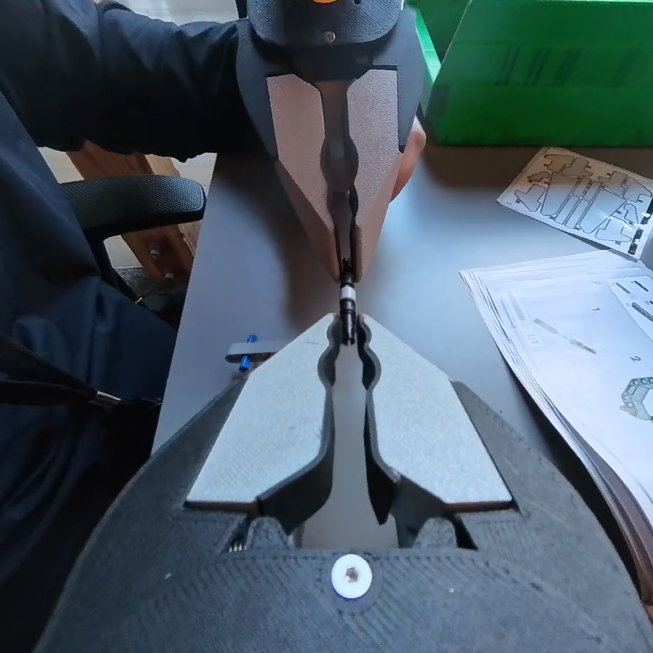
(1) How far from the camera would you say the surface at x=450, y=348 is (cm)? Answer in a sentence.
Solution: It's about 19.5 centimeters away.
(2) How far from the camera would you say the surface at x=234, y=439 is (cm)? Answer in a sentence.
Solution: It's about 7.7 centimeters away.
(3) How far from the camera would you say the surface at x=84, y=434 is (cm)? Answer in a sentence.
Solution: It's about 21.7 centimeters away.
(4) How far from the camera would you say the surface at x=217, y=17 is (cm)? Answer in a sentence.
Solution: It's about 275.2 centimeters away.
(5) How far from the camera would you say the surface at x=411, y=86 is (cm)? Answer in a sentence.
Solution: It's about 16.7 centimeters away.
